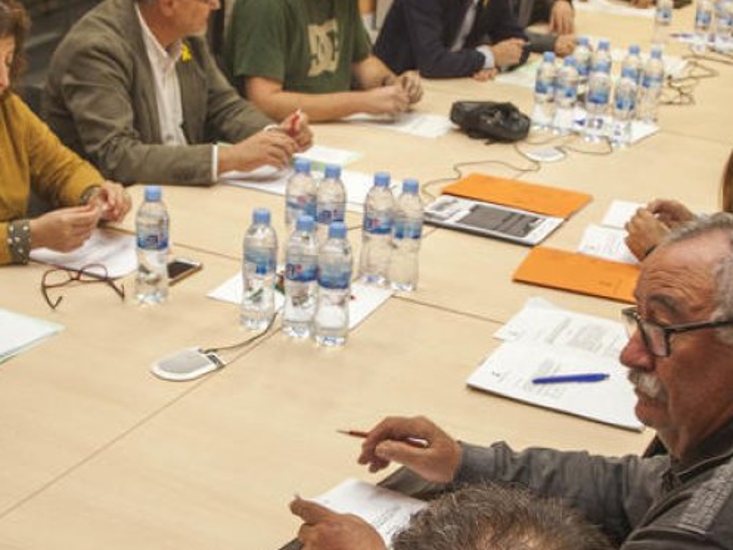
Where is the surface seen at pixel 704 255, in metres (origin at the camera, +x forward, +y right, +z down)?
(2.16, 0.51, -0.03)

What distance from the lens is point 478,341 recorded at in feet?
9.93

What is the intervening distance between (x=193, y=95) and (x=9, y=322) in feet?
5.34

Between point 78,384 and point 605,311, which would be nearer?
point 78,384

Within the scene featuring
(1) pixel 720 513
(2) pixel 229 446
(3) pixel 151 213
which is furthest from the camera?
(3) pixel 151 213

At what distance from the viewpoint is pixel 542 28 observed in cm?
649

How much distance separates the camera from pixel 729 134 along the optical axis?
4.96 metres

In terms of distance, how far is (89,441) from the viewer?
96.4 inches

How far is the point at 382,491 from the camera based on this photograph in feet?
7.78

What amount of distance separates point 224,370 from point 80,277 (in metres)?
0.59

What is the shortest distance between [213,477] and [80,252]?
1.14 meters

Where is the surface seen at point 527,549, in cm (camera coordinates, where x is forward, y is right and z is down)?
(134, 15, 26)

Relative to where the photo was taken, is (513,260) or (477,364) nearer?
(477,364)

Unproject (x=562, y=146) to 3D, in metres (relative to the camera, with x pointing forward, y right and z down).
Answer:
(4.63, 0.65, -0.43)

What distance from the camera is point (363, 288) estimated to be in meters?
3.28

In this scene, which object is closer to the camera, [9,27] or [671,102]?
[9,27]

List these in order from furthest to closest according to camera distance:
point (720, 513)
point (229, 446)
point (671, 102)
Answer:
point (671, 102) → point (229, 446) → point (720, 513)

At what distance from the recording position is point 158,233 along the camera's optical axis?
3041 mm

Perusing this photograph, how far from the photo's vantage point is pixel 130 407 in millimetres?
2585

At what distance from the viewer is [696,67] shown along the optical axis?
604 centimetres

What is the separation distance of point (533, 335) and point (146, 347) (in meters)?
0.85

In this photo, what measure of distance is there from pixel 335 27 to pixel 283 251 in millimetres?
1870

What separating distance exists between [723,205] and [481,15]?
3.13m
